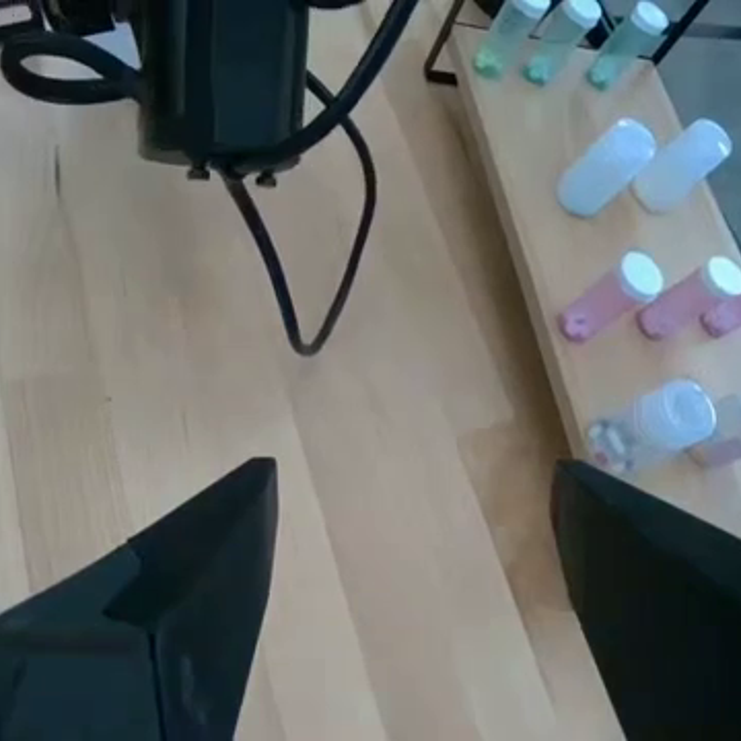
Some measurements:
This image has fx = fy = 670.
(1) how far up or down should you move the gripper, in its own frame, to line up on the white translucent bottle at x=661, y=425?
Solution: down 8.7cm
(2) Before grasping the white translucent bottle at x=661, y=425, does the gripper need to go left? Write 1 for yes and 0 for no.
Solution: 0
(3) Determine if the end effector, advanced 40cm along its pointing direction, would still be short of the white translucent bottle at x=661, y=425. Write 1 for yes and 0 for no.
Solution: 0
